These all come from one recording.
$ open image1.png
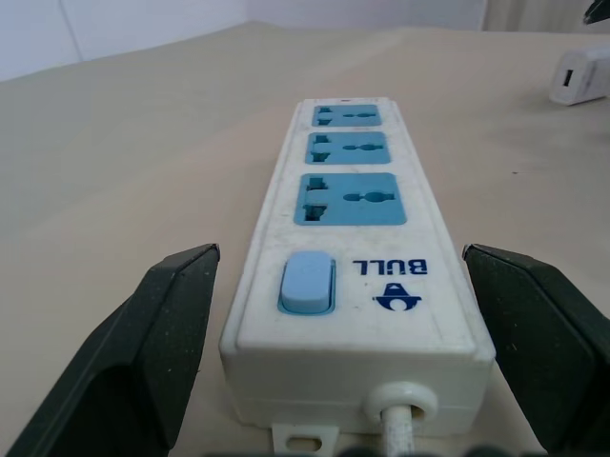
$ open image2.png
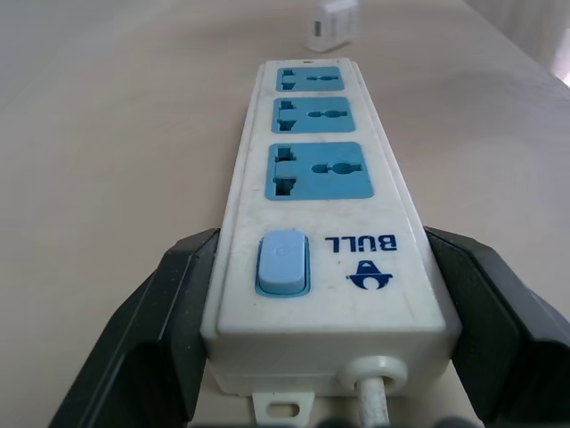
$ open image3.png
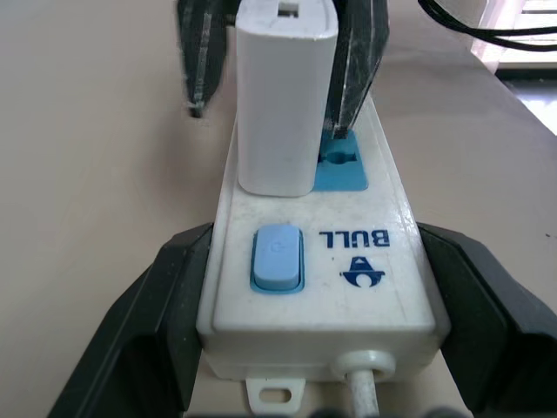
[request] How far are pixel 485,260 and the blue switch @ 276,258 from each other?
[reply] That's roughly 0.046 metres.
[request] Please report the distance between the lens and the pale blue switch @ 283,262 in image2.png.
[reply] The camera is 0.081 metres from the pale blue switch @ 283,262 in image2.png.
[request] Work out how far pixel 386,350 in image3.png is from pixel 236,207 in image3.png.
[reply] They're about 0.055 metres apart.
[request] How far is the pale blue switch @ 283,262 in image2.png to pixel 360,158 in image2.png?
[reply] Close to 0.055 metres.
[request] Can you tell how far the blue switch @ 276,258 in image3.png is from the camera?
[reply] The camera is 0.085 metres from the blue switch @ 276,258 in image3.png.
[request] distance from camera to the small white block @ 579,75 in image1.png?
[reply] It's roughly 0.261 metres from the lens.
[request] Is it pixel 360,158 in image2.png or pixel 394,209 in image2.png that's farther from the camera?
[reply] I'd go with pixel 360,158 in image2.png.
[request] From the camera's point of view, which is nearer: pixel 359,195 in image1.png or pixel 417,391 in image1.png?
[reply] Pixel 417,391 in image1.png is nearer the lens.
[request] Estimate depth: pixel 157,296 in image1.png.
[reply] It's about 0.070 metres away.
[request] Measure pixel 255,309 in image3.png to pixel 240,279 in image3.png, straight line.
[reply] They're about 0.009 metres apart.
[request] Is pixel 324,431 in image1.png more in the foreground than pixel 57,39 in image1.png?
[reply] Yes.
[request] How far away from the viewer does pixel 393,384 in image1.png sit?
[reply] Looks like 0.077 metres.
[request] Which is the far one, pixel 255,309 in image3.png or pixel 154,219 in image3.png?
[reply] The more distant is pixel 154,219 in image3.png.
